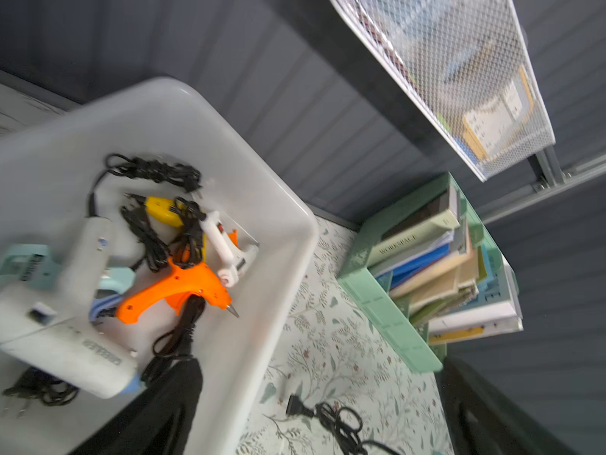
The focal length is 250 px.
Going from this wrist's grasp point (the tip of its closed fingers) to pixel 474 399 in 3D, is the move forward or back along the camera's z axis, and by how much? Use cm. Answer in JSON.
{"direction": "back", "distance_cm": 2.2}

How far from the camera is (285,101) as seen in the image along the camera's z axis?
1.437 feet

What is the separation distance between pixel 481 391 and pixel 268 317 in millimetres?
286

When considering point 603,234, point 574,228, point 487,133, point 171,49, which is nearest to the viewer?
point 487,133

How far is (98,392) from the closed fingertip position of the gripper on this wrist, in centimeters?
27.6

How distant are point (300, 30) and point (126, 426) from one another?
0.412 m

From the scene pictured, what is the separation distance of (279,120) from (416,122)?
26.2 centimetres

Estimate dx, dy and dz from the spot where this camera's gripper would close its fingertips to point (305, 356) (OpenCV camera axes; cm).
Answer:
(0.1, 17.0, 37.2)

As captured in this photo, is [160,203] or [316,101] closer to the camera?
[160,203]

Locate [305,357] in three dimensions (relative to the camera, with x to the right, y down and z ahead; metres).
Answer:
(0.006, 0.222, 0.466)

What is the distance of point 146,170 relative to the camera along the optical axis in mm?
375

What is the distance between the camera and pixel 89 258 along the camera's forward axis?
28.9 centimetres

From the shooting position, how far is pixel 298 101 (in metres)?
0.438

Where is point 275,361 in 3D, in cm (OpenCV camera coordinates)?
(-4.4, 20.8, 42.8)

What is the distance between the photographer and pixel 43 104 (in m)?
0.368

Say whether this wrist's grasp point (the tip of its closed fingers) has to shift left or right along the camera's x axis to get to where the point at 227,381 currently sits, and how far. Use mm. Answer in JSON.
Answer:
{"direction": "left", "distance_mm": 90}

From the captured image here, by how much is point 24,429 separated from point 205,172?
34.3 centimetres

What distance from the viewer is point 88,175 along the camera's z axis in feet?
1.082

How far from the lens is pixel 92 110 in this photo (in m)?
0.280

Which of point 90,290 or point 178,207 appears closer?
point 90,290

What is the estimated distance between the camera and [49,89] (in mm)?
403

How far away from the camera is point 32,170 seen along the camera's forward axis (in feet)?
0.835

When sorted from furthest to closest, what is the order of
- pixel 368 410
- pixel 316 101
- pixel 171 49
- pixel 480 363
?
pixel 480 363 > pixel 368 410 > pixel 316 101 > pixel 171 49

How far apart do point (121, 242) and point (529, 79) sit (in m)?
0.536

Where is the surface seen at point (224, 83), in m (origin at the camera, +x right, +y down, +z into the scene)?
(-0.123, -0.212, 0.409)

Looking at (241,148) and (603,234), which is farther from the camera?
(603,234)

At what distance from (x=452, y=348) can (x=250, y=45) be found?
87.7 centimetres
